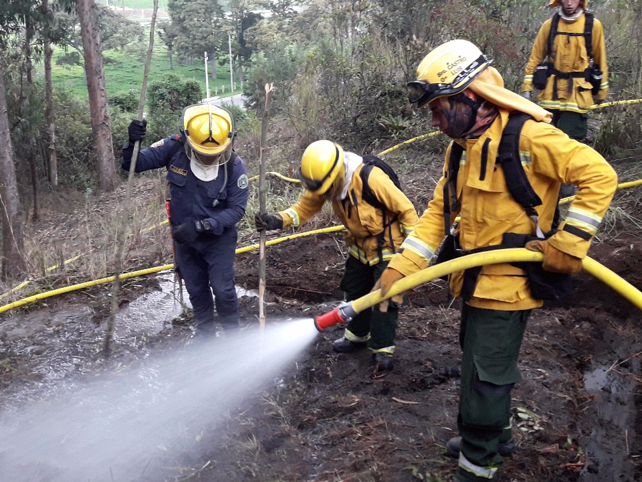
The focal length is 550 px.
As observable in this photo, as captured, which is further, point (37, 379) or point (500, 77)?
point (37, 379)

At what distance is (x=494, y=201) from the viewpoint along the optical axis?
266cm

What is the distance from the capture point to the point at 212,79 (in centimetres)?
3605

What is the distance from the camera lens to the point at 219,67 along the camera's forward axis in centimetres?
3933

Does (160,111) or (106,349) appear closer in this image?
(106,349)

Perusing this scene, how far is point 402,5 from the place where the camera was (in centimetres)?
993

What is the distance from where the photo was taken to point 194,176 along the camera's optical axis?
4.34m

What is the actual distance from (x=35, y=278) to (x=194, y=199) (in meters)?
2.72

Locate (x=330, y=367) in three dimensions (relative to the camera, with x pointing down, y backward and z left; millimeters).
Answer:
(1030, -4489, -79)

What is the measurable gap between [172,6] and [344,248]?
30.1 metres

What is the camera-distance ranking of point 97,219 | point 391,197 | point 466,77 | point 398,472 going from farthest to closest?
point 97,219 > point 391,197 > point 398,472 > point 466,77

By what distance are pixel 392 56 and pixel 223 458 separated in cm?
799

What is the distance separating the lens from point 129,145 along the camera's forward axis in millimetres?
4327

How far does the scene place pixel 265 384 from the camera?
4359mm

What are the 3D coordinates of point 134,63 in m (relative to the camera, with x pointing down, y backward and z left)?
(-14.92, -46.14, 15.77)

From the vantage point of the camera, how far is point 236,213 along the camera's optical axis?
14.3 feet

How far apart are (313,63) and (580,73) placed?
6834mm

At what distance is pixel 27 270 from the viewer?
6349 mm

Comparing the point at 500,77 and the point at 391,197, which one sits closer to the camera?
the point at 500,77

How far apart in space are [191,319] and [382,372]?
6.97 feet

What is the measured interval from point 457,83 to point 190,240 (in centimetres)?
243

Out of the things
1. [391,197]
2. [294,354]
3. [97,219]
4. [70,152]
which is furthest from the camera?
[70,152]

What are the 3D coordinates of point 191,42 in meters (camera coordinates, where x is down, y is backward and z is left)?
(-11.57, -31.95, 7.55)
